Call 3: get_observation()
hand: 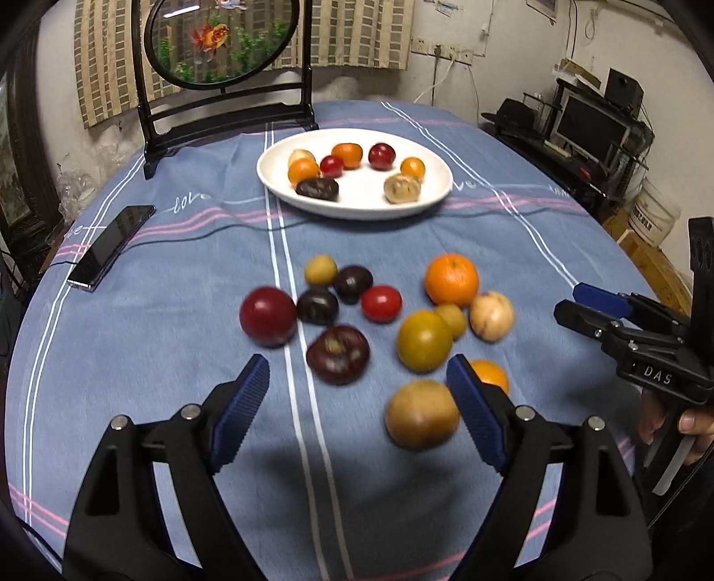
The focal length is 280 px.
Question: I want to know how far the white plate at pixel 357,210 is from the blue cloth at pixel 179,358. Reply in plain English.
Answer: Best guess: 20.3 centimetres.

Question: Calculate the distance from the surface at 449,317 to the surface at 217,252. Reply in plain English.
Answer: It comes to 22.2 centimetres.

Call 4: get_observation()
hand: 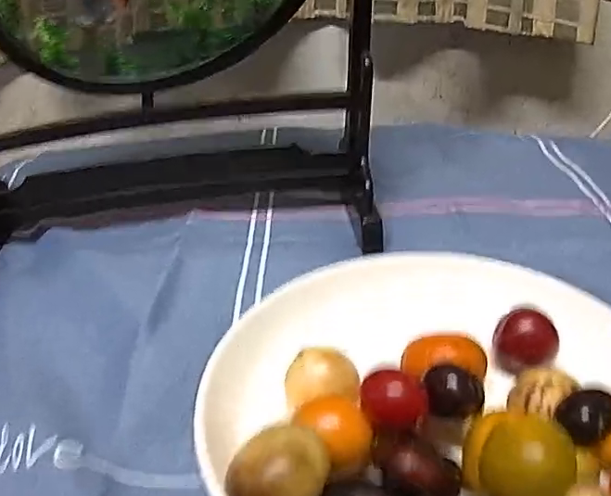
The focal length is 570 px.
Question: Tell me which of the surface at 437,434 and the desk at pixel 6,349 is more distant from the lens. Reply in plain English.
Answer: The desk at pixel 6,349 is more distant.

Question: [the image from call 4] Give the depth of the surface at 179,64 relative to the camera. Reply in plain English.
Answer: Around 43.1 centimetres.

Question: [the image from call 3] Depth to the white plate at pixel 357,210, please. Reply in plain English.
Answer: 25.3 centimetres or so.

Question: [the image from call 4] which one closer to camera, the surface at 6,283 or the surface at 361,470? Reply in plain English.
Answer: The surface at 361,470 is closer.

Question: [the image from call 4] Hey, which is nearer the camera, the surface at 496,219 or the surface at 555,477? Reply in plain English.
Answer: Closer: the surface at 555,477

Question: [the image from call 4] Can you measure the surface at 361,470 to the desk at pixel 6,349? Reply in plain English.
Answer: Somewhere around 26.0 centimetres.

